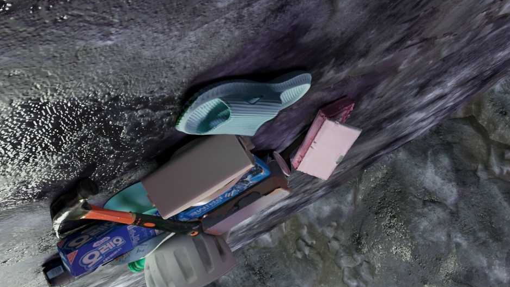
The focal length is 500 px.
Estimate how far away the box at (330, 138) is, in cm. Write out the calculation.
Edges: (351, 100), (309, 175)
Real size across the view ≈ 20.2 cm
Size in the image = √((351 − 309)² + (175 − 100)²) = 86 px
Depth = focal length × real size / size in the image = 500 × 20.2 / 86 = 117.4 cm
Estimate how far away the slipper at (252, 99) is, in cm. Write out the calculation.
Edges: (183, 106), (308, 89)
Real size across the view ≈ 19.1 cm
Size in the image = √((308 − 183)² + (106 − 89)²) = 126 px
Depth = focal length × real size / size in the image = 500 × 19.1 / 126 = 75.8 cm
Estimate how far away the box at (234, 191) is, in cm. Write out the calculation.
Edges: (185, 220), (265, 161)
Real size across the view ≈ 22.3 cm
Size in the image = √((265 − 185)² + (220 − 161)²) = 99 px
Depth = focal length × real size / size in the image = 500 × 22.3 / 99 = 112.6 cm
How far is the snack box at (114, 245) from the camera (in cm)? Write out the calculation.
Edges: (70, 274), (158, 231)
Real size across the view ≈ 19.1 cm
Size in the image = √((158 − 70)² + (274 − 231)²) = 98 px
Depth = focal length × real size / size in the image = 500 × 19.1 / 98 = 97.4 cm
